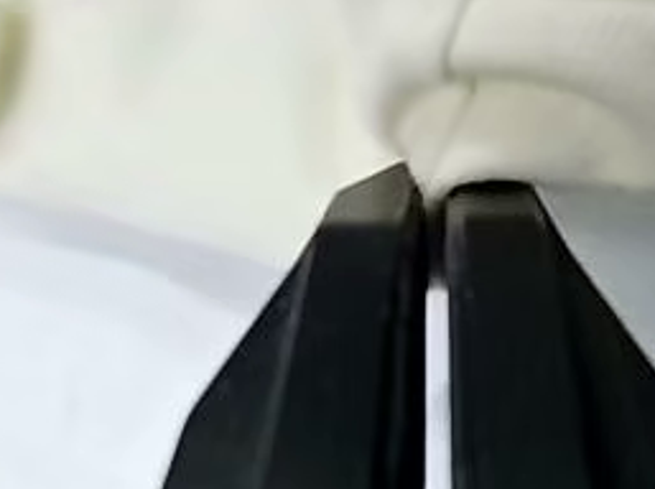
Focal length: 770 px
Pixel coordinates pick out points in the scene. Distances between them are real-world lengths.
Measure how far the point at 123,151 and the point at 480,322 are from each other. Round it. Answer in a sentence.
Answer:
distance from the point at 123,151 to the point at 480,322 is roughly 9 cm
Could you tell me how far apart the point at 258,327 and the point at 638,375 really are? Round it. Answer in a sentence.
Answer:
Measured point to point, the point at 258,327 and the point at 638,375 are 3 cm apart.
Could you check which is nearer to the camera, the point at 123,151 or the point at 480,322? Answer in a sentence.
Answer:
Weighing the point at 123,151 against the point at 480,322 for camera distance, the nearer is the point at 480,322.
Is the point at 258,327 more remote from the camera than the point at 143,39? Write 1 for yes and 0 for no.
Answer:
0
Compute the depth of the point at 36,72 in camera coordinates. Round it. Answer in a sentence.
Answer:
From the viewpoint of this photo, the point at 36,72 is 16 cm away.
How much distance separates the camera from the point at 16,29? Round it. Answer in a sentence.
Answer:
From the viewpoint of this photo, the point at 16,29 is 16 cm away.
Distance of the point at 638,375 from the lens? Round it. Answer in a sentence.
Answer:
The distance from the camera to the point at 638,375 is 6 cm.
Give the 3D distance separating the point at 16,29 and the point at 143,39. Round it. Answer in a sentence.
Answer:
The straight-line distance between the point at 16,29 and the point at 143,39 is 3 cm.
